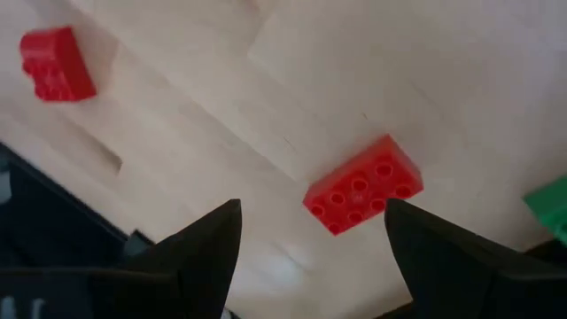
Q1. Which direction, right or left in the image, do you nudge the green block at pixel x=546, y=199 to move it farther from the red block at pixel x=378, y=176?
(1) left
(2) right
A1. 2

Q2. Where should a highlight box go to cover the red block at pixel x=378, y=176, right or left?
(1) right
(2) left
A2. 1

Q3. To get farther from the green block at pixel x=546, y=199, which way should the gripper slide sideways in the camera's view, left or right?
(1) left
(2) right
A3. 1

